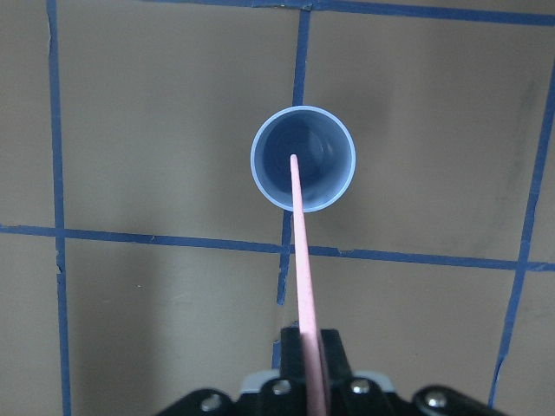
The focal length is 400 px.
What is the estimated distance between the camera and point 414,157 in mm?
402

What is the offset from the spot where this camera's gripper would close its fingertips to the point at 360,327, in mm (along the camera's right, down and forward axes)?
(76, 72, 279)

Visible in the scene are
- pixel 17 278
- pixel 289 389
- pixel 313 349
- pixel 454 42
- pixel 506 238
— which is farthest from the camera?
pixel 17 278

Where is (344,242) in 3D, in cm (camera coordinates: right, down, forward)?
(6.8, 3.6, 42.1)

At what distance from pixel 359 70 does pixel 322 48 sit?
41 millimetres

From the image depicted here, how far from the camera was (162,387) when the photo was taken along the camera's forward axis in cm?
46.4

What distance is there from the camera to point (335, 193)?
0.313 meters

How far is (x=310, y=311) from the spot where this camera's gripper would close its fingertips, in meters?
0.018

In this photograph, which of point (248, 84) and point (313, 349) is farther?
point (248, 84)

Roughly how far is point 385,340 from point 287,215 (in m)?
0.176

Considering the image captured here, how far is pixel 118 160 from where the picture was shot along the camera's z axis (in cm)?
41.4

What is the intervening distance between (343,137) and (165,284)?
257 millimetres

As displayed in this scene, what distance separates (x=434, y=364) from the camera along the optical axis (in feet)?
1.457

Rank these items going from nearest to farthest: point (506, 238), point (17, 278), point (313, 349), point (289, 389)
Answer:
point (289, 389), point (313, 349), point (506, 238), point (17, 278)

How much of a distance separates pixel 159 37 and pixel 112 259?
23.4 cm

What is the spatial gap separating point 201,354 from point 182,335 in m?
0.030

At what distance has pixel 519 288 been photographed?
424mm

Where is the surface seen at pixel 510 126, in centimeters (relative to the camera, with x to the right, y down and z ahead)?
(22.5, -7.9, 39.2)

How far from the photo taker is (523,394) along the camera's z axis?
44.7 cm

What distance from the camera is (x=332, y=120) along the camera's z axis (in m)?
0.295

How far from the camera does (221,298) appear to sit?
17.29 inches

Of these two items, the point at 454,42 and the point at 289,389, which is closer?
the point at 289,389

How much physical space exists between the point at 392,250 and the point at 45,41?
1.331 feet

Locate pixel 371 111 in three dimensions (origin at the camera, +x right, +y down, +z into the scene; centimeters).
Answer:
(9.0, -9.5, 39.5)

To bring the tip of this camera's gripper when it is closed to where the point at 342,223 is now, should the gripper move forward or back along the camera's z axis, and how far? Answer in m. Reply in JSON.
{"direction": "forward", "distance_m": 0.258}

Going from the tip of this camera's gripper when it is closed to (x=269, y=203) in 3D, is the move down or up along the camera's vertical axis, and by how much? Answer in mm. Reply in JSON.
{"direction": "up", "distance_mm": 63}
